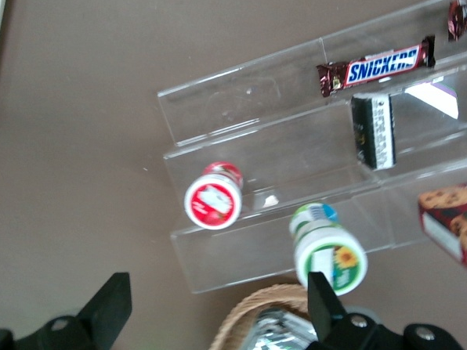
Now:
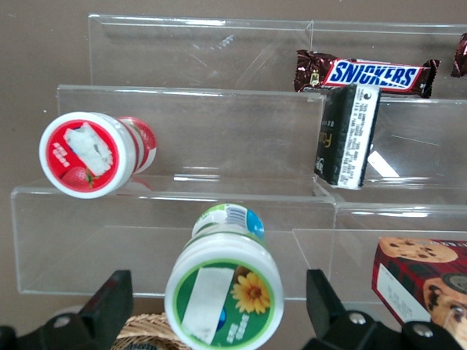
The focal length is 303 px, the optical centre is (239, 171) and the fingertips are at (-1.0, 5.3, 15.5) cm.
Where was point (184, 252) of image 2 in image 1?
[298, 246]
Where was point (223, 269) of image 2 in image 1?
[325, 250]
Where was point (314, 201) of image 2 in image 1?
[364, 184]
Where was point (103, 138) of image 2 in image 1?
[221, 190]
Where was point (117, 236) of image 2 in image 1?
[241, 244]
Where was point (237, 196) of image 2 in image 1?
[310, 197]
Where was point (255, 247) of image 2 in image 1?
[338, 232]
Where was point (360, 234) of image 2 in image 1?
[405, 193]
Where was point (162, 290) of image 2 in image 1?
[282, 269]
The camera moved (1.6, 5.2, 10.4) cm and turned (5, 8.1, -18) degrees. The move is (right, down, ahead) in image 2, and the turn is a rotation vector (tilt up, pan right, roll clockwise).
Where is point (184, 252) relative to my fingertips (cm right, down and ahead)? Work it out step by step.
In image 1: (298, 246)
Lens distortion: small
Corrected for the turn = (298, 246) rotated by (-5, -8.1, 18) degrees = (226, 282)
Disparity in x = 226 − 184 = 42 px
Pixels from centre = 226 − 239 = -13 px
Depth = (focal length × move right − pixels from centre × move ahead) / disparity = (303 × 1.6 − (-13) × 10.4) / 42 = (484.8 − (-135.2)) / 42 = 620 / 42 = 14.8 cm
Right of the camera = (x − centre x) × depth / focal length = (184 − 239) × 14.8 / 303 = -2.7 cm
Down from the camera = (y − centre y) × depth / focal length = (252 − 171) × 14.8 / 303 = 4.0 cm
Offset = (right, down, depth) − fingertips = (-2.7, 4.0, 14.8) − (-1.0, 5.3, 15.5) = (-1.7, -1.3, -0.7) cm
Between the fingers? maybe
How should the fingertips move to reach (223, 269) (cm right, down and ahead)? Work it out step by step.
In image 1: (325, 250)
Lens distortion: small
Corrected for the turn = (325, 250) rotated by (-5, -8.1, 18) degrees = (250, 293)
Disparity in x = 250 − 223 = 27 px
Pixels from centre = 250 − 239 = 11 px
Depth = (focal length × move right − pixels from centre × move ahead) / disparity = (303 × 1.6 − 11 × 10.4) / 27 = (484.8 − 114.4) / 27 = 370.4 / 27 = 13.7 cm
Right of the camera = (x − centre x) × depth / focal length = (223 − 239) × 13.7 / 303 = -0.7 cm
Down from the camera = (y − centre y) × depth / focal length = (269 − 171) × 13.7 / 303 = 4.4 cm
Offset = (right, down, depth) − fingertips = (-0.7, 4.4, 13.7) − (-1.0, 5.3, 15.5) = (0.3, -0.9, -1.8) cm
Between the fingers? maybe
